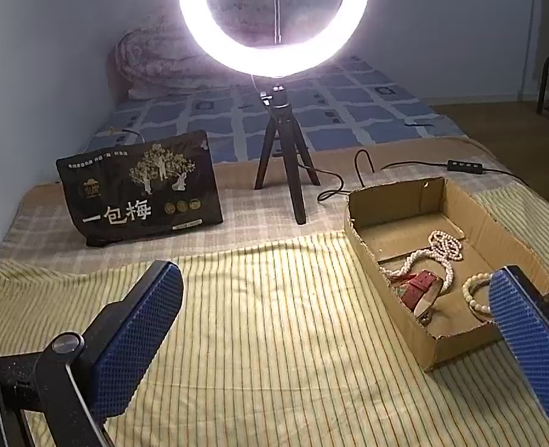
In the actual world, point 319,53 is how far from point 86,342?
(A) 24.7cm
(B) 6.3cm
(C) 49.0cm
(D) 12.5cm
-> C
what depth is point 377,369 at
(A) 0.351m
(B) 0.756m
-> A
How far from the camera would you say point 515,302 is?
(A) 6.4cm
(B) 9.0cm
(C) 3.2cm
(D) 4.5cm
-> B
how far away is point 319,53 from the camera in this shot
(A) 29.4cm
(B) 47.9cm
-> B
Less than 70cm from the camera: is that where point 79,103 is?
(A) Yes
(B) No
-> B
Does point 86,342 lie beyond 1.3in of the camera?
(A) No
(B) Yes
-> B
